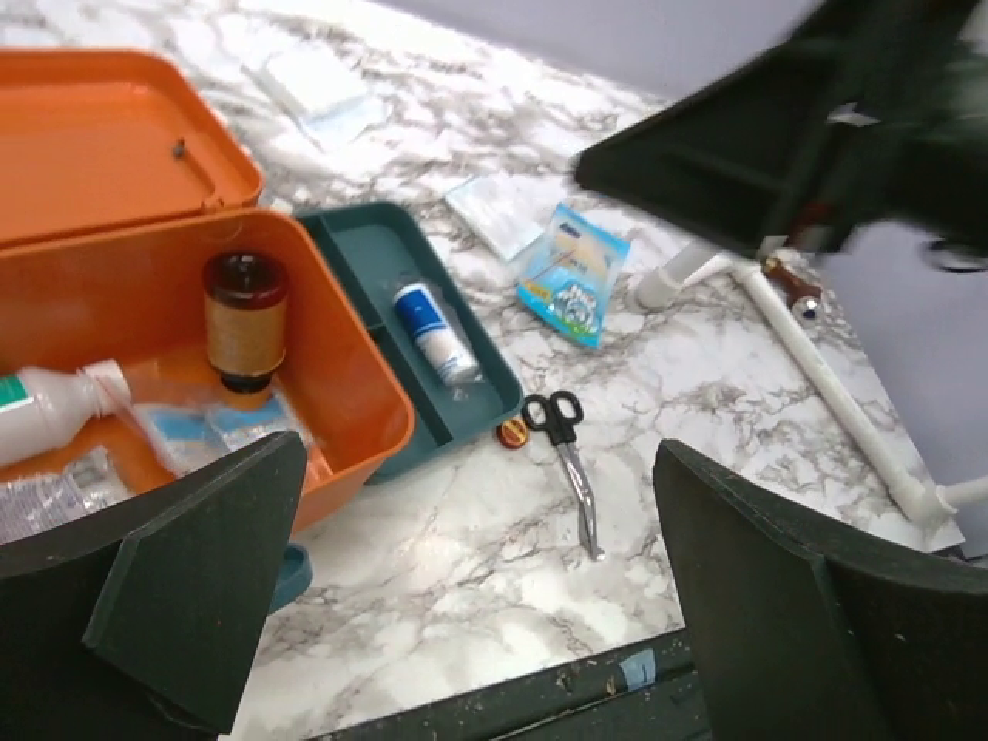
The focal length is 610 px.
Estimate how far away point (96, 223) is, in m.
0.287
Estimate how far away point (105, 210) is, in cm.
32.6
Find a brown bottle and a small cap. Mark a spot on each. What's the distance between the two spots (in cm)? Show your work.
Brown bottle: at (244, 284), depth ≈ 32.5 cm
Small cap: at (108, 374), depth ≈ 33.5 cm
Gap in the image plane ≈ 9.4 cm
Depth gap = 33.5 - 32.5 = 1.0 cm
Distance = √(gap in the image plane² + depth gap²) = √(9.4² + 1.0²) = 9.5 cm
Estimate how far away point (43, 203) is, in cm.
31.7
